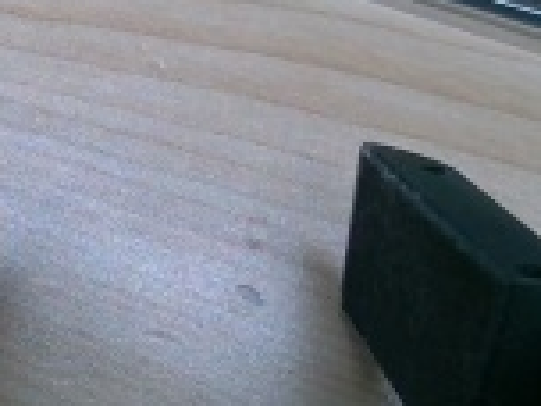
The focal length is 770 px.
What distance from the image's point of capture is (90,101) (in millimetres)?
119

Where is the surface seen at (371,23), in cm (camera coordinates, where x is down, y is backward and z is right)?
(-3.0, -13.6, 1.6)

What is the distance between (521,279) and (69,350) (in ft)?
0.19

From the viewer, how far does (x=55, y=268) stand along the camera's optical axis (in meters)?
0.10

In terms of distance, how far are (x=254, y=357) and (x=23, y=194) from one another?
40 millimetres

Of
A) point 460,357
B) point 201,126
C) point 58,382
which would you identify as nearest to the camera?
point 460,357

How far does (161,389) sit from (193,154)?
0.118 feet

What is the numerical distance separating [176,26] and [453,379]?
0.08 m

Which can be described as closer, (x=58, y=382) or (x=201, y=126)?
(x=58, y=382)

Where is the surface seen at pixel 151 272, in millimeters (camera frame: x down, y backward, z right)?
(10, -108, -17)

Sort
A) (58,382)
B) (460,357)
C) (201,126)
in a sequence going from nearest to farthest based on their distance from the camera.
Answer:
1. (460,357)
2. (58,382)
3. (201,126)

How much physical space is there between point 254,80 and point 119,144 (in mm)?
25

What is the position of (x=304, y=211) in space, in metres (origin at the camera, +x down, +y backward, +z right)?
(0.001, -0.116, 0.004)

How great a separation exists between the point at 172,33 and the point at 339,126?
1.23 inches

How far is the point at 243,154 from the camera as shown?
119mm

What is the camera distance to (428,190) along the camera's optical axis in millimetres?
87

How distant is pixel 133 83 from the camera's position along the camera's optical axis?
12.2 cm

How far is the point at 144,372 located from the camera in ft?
0.33

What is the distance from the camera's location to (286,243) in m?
0.11

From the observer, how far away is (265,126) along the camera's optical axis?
0.401 ft

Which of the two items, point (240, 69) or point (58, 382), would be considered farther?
point (240, 69)

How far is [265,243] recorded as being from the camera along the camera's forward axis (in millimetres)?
113
